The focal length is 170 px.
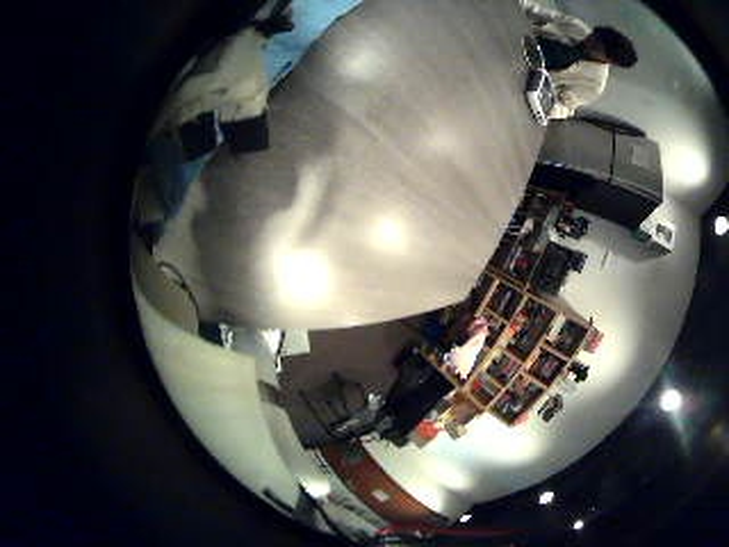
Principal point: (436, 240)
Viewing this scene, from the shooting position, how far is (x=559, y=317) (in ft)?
4.645

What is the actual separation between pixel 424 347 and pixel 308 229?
242.8 cm

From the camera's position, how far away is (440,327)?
5.753 feet

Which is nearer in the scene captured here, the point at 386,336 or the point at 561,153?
the point at 561,153

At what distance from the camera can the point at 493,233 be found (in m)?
0.527

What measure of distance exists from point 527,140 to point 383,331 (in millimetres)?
1773

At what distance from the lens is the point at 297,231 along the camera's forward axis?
0.558 feet

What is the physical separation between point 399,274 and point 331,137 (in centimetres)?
24.6

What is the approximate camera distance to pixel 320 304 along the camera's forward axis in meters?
0.220

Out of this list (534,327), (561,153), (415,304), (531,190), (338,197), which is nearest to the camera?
(338,197)

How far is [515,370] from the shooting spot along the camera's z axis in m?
1.508

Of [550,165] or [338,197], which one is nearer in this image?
[338,197]

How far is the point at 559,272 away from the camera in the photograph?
151.4 centimetres

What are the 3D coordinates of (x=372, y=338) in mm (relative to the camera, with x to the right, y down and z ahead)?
(-607, 916, 1412)

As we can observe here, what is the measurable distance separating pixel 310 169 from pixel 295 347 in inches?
57.02

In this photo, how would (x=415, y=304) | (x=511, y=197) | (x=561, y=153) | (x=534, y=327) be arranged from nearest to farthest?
(x=415, y=304)
(x=511, y=197)
(x=561, y=153)
(x=534, y=327)

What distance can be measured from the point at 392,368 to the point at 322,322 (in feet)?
7.359

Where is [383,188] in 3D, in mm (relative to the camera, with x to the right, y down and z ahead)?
(-76, -75, 231)

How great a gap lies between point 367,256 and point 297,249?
104 millimetres

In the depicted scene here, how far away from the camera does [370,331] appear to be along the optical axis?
136.6cm

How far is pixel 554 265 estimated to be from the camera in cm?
156.6

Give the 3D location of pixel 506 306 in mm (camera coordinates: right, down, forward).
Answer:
(853, 803, 1924)

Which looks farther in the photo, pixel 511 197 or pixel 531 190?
pixel 531 190
